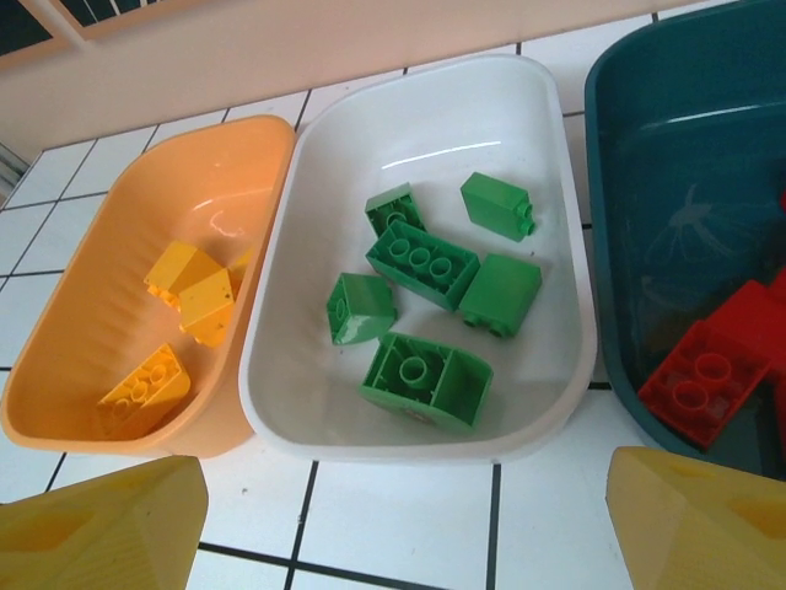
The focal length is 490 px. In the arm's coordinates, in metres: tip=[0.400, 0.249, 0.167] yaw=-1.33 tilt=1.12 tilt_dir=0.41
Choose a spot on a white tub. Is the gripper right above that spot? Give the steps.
White tub: at (426, 128)
Spot straight below the gripper: (521, 574)
Error right in the picture ≈ -0.014 m
Error up in the picture ≈ 0.269 m
Picture right, in the arm's axes = (cos(yaw), sin(yaw)) = (cos(-1.33), sin(-1.33)) = (0.238, -0.971)
Picture up, in the arm's axes = (-sin(yaw), cos(yaw)) = (0.971, 0.238)
Move = error right × picture right + error up × picture up = -0.014 × (0.238, -0.971) + 0.269 × (0.971, 0.238) = (0.258, 0.078) m
New position = tip + move = (0.400, 0.249) + (0.258, 0.078) = (0.658, 0.327) m
Length of the move = √(0.258² + 0.078²) = 0.270 m
Lined up (within 0.02 m)? 0.270 ≥ 0.02, so no
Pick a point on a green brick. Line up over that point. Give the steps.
Green brick: at (498, 205)
Spot straight below the gripper: (521, 574)
Error right in the picture ≈ 0.022 m (measured parallel to the ground, though from here the point appears left of the landing spot)
Error up in the picture ≈ 0.178 m
Picture right, in the arm's axes = (cos(yaw), sin(yaw)) = (cos(-1.33), sin(-1.33)) = (0.238, -0.971)
Picture up, in the arm's axes = (-sin(yaw), cos(yaw)) = (0.971, 0.238)
Move = error right × picture right + error up × picture up = 0.022 × (0.238, -0.971) + 0.178 × (0.971, 0.238) = (0.178, 0.021) m
New position = tip + move = (0.400, 0.249) + (0.178, 0.021) = (0.578, 0.270) m
Length of the move = √(0.178² + 0.021²) = 0.179 m
Lined up to begin with (within 0.02 m)? 0.179 ≥ 0.02, so no
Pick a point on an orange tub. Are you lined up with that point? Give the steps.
Orange tub: at (203, 189)
Spot straight below the gripper: (521, 574)
Error right in the picture ≈ -0.212 m
Error up in the picture ≈ 0.291 m
Picture right, in the arm's axes = (cos(yaw), sin(yaw)) = (cos(-1.33), sin(-1.33)) = (0.238, -0.971)
Picture up, in the arm's axes = (-sin(yaw), cos(yaw)) = (0.971, 0.238)
Move = error right × picture right + error up × picture up = -0.212 × (0.238, -0.971) + 0.291 × (0.971, 0.238) = (0.232, 0.275) m
New position = tip + move = (0.400, 0.249) + (0.232, 0.275) = (0.632, 0.524) m
Length of the move = √(0.232² + 0.275²) = 0.360 m
Lined up (within 0.02 m)? 0.360 ≥ 0.02, so no
